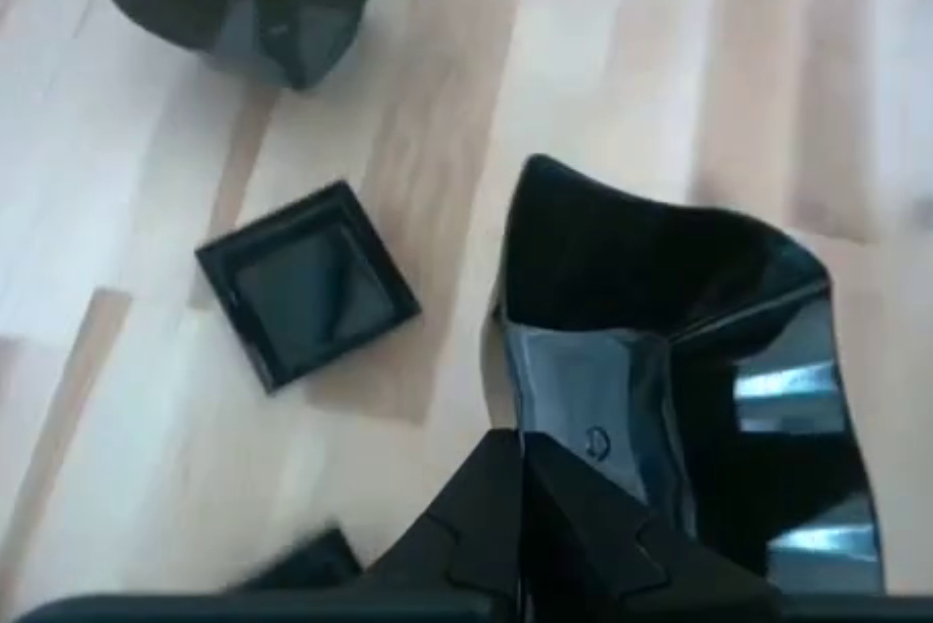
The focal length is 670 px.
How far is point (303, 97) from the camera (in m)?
0.279
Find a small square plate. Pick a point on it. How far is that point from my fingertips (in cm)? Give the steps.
Where the fingertips would meet: pixel (520, 459), depth ≈ 10.9 cm
Small square plate: pixel (303, 276), depth ≈ 25.3 cm
Ahead = object depth - fingertip depth = 25.3 - 10.9 = 14.4 cm
Right of the fingertips ≈ -6.9 cm
Down from the fingertips ≈ -4.5 cm
Distance = sqrt(ahead^2 + right^2 + down^2) = sqrt(14.4^2 + (-6.9)^2 + (-4.5)^2) = 16.6 cm
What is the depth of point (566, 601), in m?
0.077
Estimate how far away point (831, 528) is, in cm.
13.1
